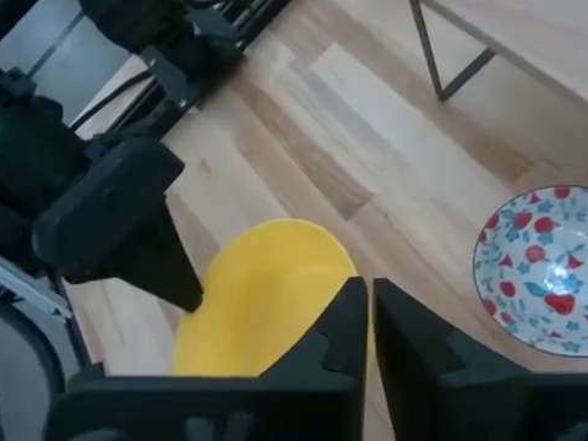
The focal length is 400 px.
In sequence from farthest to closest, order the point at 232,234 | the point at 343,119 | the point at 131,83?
1. the point at 131,83
2. the point at 232,234
3. the point at 343,119

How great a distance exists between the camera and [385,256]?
377mm

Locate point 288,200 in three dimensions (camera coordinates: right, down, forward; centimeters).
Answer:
(-0.5, -2.3, 44.6)

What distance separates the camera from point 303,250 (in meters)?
0.229

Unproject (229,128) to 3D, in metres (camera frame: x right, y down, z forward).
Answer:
(-0.081, -0.118, 0.516)

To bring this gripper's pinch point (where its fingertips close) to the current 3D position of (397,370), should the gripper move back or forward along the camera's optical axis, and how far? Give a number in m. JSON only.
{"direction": "back", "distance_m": 0.030}

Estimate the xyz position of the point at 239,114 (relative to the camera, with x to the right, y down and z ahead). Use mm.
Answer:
(-68, -135, 515)

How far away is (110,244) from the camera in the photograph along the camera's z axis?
5.95 inches

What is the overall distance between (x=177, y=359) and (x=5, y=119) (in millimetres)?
146

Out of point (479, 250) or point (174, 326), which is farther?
point (174, 326)

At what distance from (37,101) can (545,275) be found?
353 mm

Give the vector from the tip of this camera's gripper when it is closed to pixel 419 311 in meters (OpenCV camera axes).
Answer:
(0.006, 0.000, -0.027)

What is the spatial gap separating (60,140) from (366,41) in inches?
14.25

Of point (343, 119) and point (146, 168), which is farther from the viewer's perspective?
point (343, 119)

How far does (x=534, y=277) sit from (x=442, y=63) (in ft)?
0.768

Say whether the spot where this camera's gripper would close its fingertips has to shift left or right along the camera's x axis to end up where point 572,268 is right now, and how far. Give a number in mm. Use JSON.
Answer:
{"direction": "right", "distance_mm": 199}

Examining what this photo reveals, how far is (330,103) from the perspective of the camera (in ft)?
1.485

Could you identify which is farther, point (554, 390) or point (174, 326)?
point (174, 326)

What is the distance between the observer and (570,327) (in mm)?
273

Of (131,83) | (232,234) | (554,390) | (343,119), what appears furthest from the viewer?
(131,83)

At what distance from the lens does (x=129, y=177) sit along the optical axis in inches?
5.86

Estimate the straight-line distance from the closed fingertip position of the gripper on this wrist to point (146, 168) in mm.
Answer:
94

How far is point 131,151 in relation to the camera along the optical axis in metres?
0.149

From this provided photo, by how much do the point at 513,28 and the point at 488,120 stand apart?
0.149 meters

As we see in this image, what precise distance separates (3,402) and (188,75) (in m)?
1.992

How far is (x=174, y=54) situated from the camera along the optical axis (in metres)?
0.501

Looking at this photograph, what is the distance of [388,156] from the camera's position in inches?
15.82
